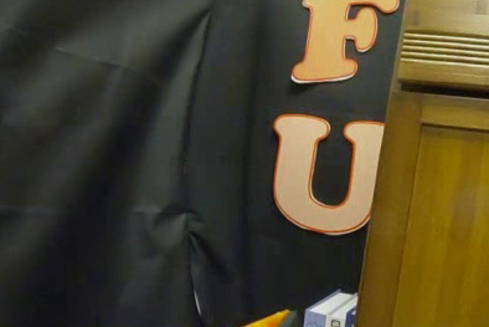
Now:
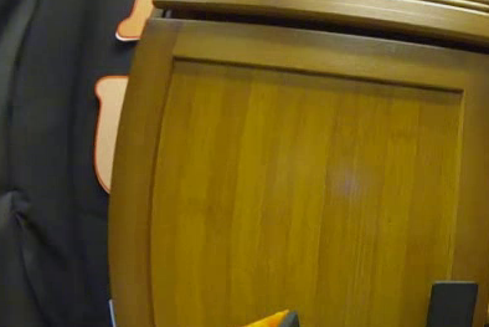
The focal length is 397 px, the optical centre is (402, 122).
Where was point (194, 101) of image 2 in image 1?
[440, 157]
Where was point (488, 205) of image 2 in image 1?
out of view
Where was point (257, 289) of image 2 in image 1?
[480, 294]
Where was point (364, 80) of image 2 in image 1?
out of view
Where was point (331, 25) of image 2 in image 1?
out of view
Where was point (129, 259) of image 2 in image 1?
[379, 274]
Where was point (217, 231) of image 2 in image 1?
[455, 252]
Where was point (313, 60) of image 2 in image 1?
out of view
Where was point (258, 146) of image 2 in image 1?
out of view
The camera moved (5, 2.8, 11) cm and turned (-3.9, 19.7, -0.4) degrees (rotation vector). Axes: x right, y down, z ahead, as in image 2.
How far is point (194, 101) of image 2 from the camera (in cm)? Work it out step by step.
Match in image 1: (440, 157)
Lens distortion: too large to triangulate
Estimated depth: about 24.1 cm
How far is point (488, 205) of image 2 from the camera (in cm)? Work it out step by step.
Match in image 1: out of view, so can't triangulate
Estimated depth: about 27.9 cm
